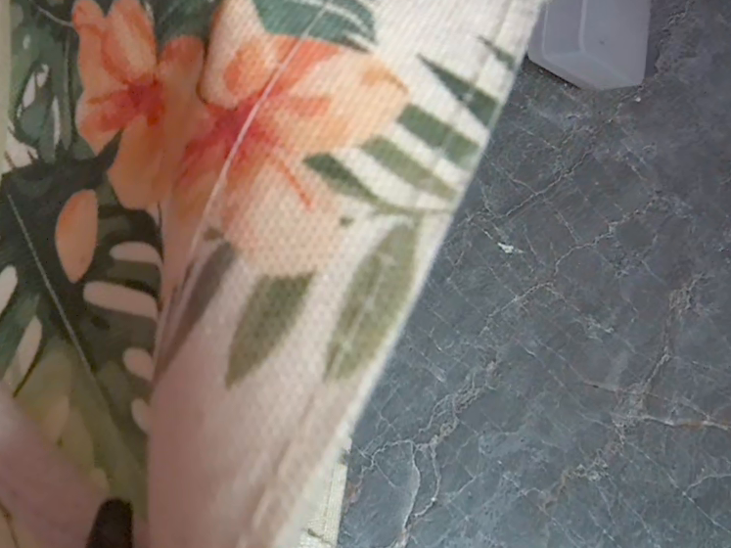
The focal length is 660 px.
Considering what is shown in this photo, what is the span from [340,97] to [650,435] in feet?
1.00

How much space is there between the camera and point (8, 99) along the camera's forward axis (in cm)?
11.5

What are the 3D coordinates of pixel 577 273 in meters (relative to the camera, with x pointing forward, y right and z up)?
(0.370, 0.095, 0.004)

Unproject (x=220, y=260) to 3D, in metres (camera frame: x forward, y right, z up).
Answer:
(0.080, -0.018, 0.001)

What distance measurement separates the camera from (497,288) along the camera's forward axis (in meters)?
0.35

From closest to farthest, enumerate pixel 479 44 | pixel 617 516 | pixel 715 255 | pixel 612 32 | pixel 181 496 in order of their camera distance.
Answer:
pixel 181 496, pixel 479 44, pixel 617 516, pixel 612 32, pixel 715 255

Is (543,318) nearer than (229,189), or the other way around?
(229,189)

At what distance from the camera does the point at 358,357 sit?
77mm

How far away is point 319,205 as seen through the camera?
8.1cm

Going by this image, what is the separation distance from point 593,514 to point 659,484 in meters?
0.04

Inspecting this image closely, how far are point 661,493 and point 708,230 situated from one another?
0.435ft

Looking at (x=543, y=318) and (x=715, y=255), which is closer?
(x=543, y=318)

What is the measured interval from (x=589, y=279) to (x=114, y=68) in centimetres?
30.5

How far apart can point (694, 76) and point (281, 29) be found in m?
0.41

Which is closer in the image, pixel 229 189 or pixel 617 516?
pixel 229 189

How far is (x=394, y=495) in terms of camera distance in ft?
1.00

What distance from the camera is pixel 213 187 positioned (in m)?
0.08

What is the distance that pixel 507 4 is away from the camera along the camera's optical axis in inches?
3.99

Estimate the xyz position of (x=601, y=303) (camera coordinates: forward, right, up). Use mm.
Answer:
(369, 104, -9)

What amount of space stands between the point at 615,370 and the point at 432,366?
8.7cm

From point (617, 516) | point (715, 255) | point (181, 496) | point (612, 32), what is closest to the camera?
point (181, 496)

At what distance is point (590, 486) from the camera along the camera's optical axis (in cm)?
33.8

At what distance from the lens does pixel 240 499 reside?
0.07 m
